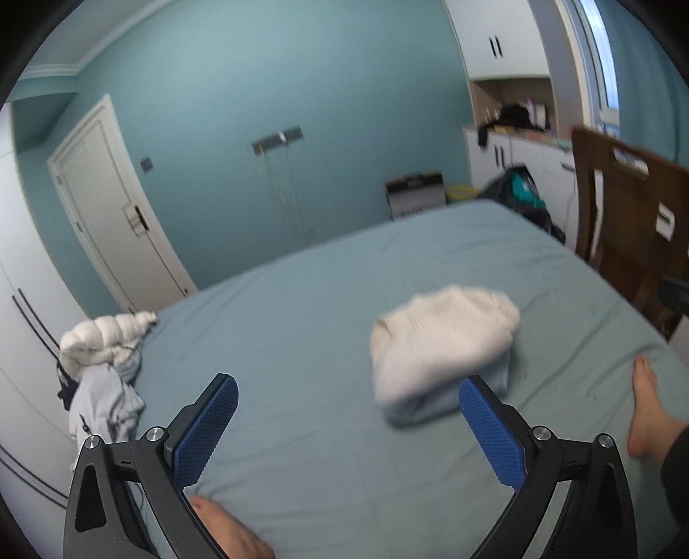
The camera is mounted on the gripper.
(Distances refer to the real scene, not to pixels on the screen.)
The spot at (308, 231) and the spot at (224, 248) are 25.5 inches apart.
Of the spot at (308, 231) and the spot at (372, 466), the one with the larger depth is the spot at (308, 231).
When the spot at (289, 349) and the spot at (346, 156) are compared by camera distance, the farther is the spot at (346, 156).
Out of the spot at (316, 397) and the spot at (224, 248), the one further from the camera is the spot at (224, 248).
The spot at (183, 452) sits 2.4 inches from the camera.
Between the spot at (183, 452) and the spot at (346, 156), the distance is 72.8 inches.
